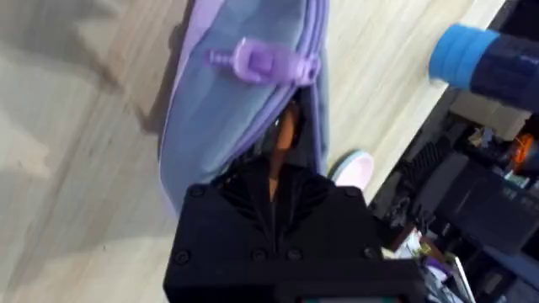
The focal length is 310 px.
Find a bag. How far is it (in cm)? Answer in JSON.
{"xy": [244, 109], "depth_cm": 15.9}
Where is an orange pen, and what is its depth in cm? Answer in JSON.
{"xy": [285, 141], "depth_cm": 19.0}
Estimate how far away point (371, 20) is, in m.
0.302
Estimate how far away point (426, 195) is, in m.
2.054
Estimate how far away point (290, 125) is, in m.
0.192
